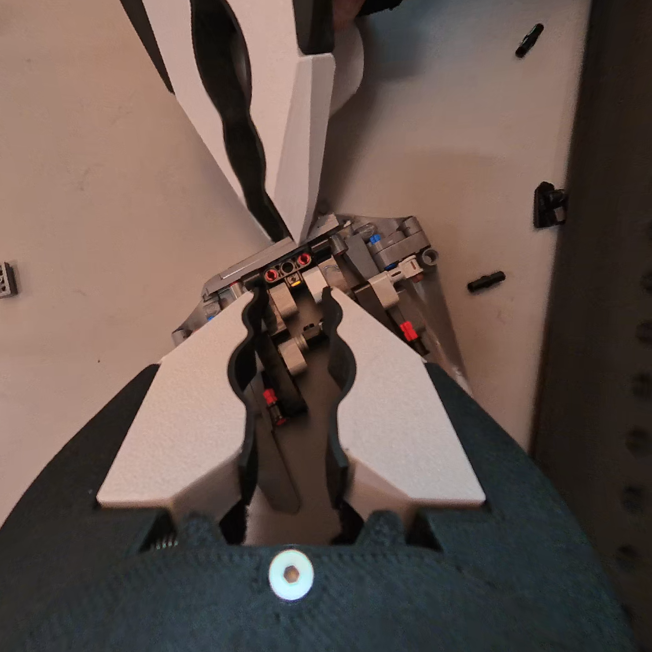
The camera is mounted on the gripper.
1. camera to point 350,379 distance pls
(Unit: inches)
roughly 3.6 inches
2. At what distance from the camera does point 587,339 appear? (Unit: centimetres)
roughly 16.0 centimetres
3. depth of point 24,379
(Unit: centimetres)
roughly 15.3 centimetres
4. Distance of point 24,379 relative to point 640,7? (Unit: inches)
roughly 13.0 inches
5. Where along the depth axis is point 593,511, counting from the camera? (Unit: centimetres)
roughly 14.8 centimetres
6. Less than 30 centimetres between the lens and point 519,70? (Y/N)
Y
